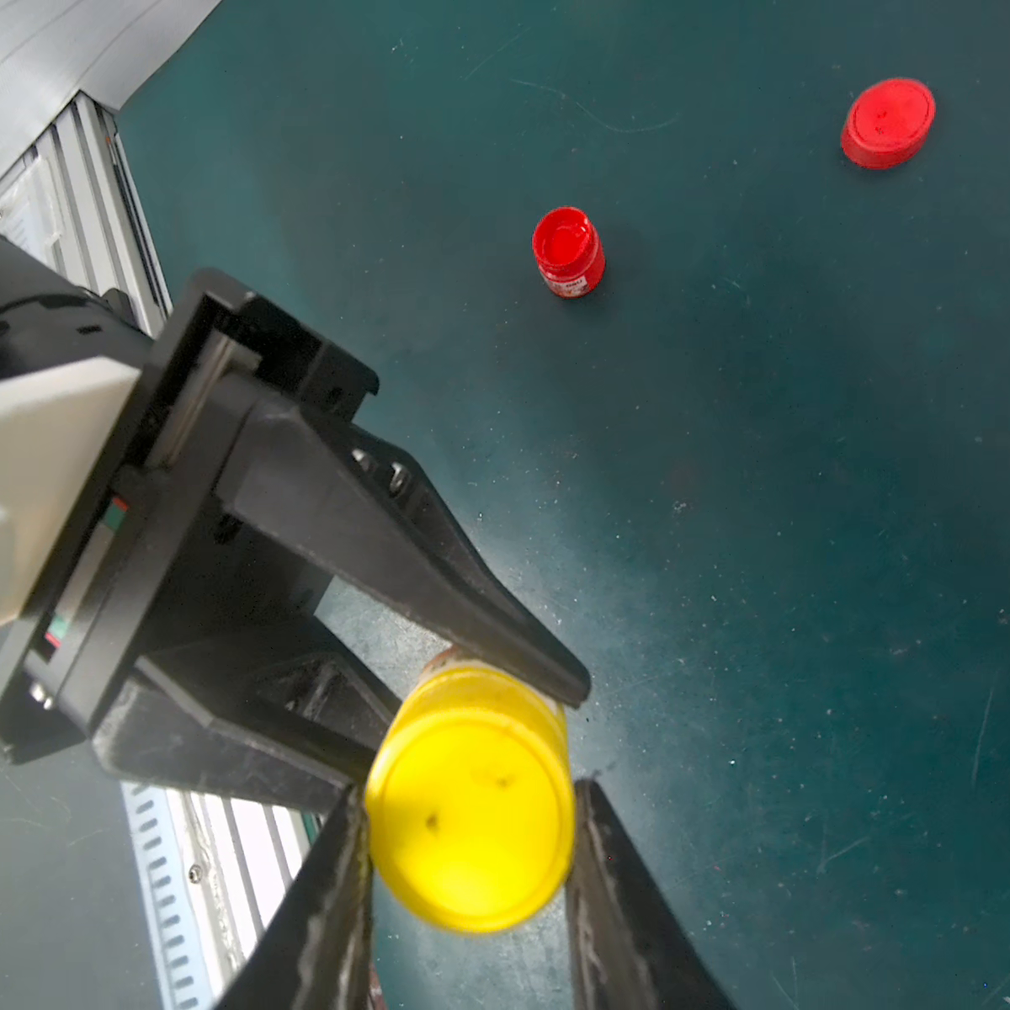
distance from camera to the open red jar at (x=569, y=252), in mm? approx. 294 millimeters
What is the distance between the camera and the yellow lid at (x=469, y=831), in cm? approx. 8.4 centimeters
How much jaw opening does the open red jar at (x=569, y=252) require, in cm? approx. 3.3 centimeters
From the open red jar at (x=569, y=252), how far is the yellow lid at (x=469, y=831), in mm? approx. 272 millimeters
